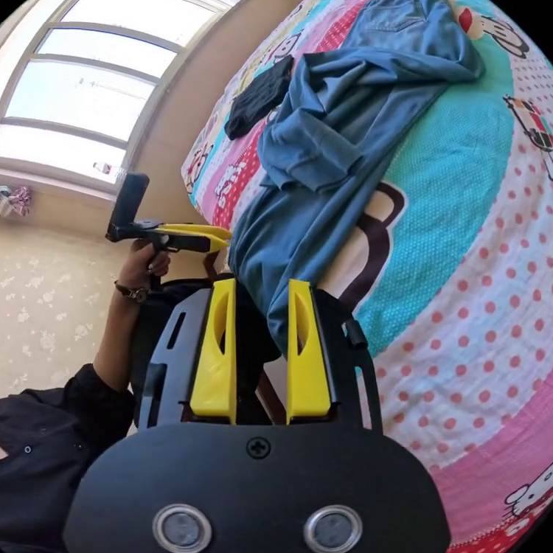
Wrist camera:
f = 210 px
Input: closest to cam between pixel (304, 300) and pixel (335, 240)?
(A) pixel (304, 300) (B) pixel (335, 240)
Output: (A)
Input: Which is at a greater distance from the camera, pixel (302, 357) or pixel (389, 161)?
(A) pixel (389, 161) (B) pixel (302, 357)
Output: (A)
Input: What distance separates pixel (99, 280) from the camera?
(A) 85 cm (B) 176 cm
Output: (A)
